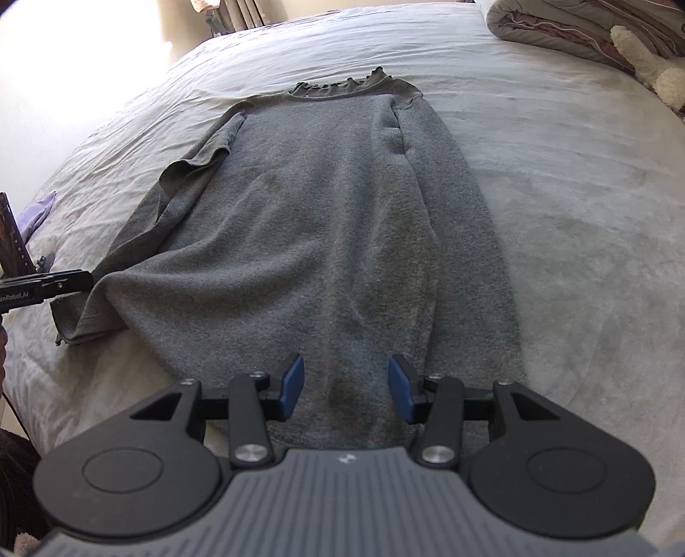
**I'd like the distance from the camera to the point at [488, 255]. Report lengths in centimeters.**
Around 19.5 centimeters

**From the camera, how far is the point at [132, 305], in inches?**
Around 8.1 inches

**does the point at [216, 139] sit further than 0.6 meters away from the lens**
No

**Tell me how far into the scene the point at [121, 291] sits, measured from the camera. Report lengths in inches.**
Around 8.2 inches

